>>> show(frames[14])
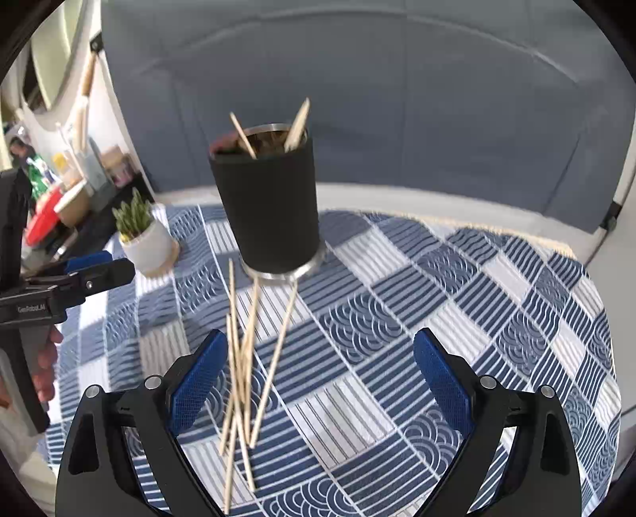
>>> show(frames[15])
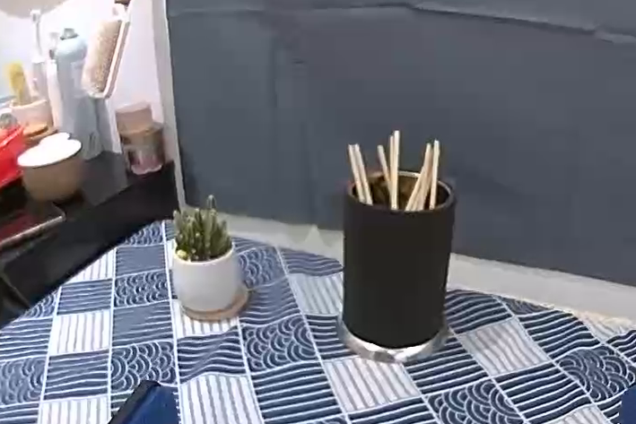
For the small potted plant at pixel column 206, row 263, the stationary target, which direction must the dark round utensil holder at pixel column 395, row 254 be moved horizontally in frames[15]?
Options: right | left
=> left
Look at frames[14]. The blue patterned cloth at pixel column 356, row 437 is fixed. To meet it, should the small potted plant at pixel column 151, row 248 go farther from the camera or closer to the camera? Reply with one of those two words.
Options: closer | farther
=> closer
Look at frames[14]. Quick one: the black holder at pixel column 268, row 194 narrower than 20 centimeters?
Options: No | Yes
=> Yes
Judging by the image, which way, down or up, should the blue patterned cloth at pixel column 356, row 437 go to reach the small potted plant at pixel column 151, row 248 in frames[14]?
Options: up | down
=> up
